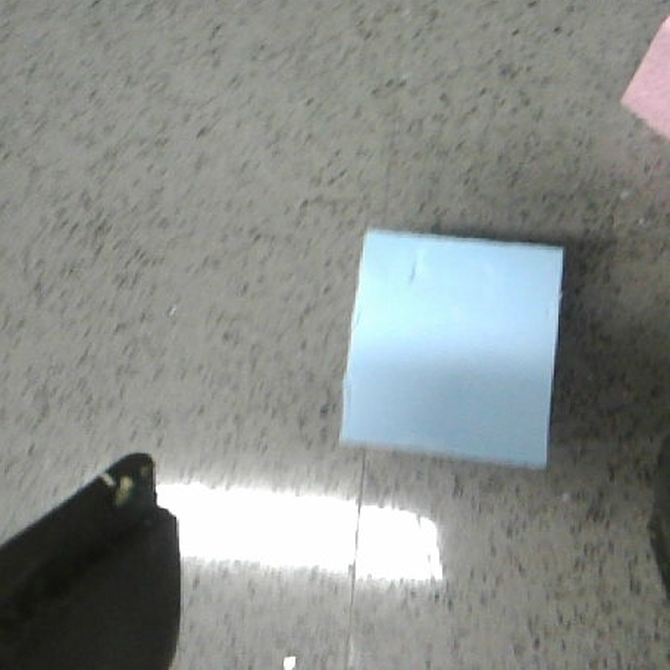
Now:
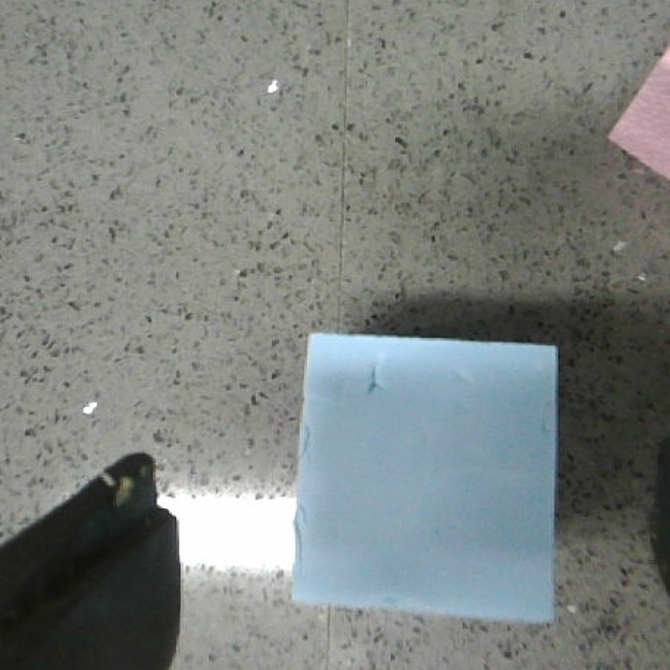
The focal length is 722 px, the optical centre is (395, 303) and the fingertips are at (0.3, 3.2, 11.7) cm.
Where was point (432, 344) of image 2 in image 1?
[463, 245]
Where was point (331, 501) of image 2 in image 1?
[374, 367]
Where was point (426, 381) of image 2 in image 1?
[456, 273]
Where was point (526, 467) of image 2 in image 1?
[533, 344]
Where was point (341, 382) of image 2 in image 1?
[388, 272]
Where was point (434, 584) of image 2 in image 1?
[453, 432]
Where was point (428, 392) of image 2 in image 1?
[457, 282]
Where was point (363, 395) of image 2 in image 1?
[405, 284]
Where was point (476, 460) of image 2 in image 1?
[493, 337]
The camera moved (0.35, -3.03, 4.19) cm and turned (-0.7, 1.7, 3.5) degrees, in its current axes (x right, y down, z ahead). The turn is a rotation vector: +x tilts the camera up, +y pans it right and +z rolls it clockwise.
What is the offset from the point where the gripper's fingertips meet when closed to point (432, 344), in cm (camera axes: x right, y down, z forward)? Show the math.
Same point in image 1: (463, 245)
Lens distortion: small
With the camera's turn undone = (463, 245) rotated by (0.7, -1.7, -3.5) degrees = (438, 233)
Parallax in y = 233 - 344 = -111 px
Pixels from centre = 233 - 303 = -70 px
Depth = (focal length * move down - pixels from centre * move ahead) / parallax = (722 * (-3.03) - (-70) * 4.19) / (-111) = (-2187.66 - (-293.3)) / (-111) = -1894.36 / (-111) = 17.1 cm
Right of the camera = (x - centre x) * depth / focal length = (432 - 395) * 17.1 / 722 = 0.9 cm
Down from the camera = (y - centre y) * depth / focal length = (344 - 303) * 17.1 / 722 = 1.0 cm
Offset = (right, down, depth) - fingertips = (0.9, 1.0, 17.1) - (0.3, 3.2, 11.7) = (0.6, -2.2, 5.4) cm
Between the fingers? no
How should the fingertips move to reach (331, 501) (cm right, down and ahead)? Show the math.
Same point in image 1: (374, 367)
Lens distortion: small
With the camera's turn undone = (374, 367) rotated by (0.7, -1.7, -3.5) degrees = (356, 360)
Parallax in y = 360 - 501 = -141 px
Pixels from centre = 360 - 303 = 57 px
Depth = (focal length * move down - pixels from centre * move ahead) / parallax = (722 * (-3.03) - 57 * 4.19) / (-141) = (-2187.66 - 238.83) / (-141) = -2426.49 / (-141) = 17.2 cm
Right of the camera = (x - centre x) * depth / focal length = (331 - 395) * 17.2 / 722 = -1.5 cm
Down from the camera = (y - centre y) * depth / focal length = (501 - 303) * 17.2 / 722 = 4.7 cm
Offset = (right, down, depth) - fingertips = (-1.5, 4.7, 17.2) - (0.3, 3.2, 11.7) = (-1.8, 1.5, 5.5) cm
Between the fingers? no
